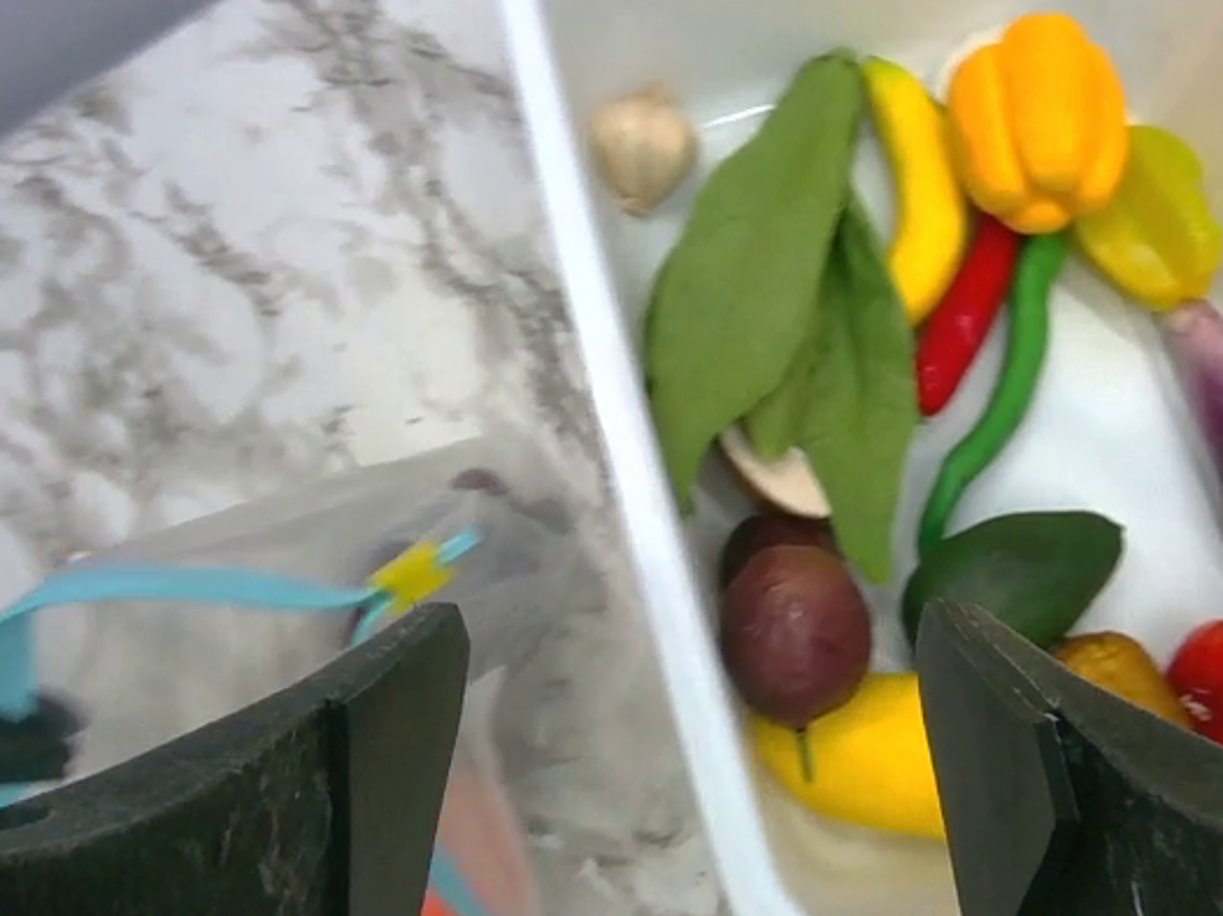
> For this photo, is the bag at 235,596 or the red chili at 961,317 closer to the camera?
Should be the bag.
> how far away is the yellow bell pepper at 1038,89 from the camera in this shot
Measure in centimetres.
I'd estimate 42.1 cm.
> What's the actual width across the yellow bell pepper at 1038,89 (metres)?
It's about 0.071 m across.
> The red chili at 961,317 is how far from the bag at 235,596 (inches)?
I'd say 13.6 in.
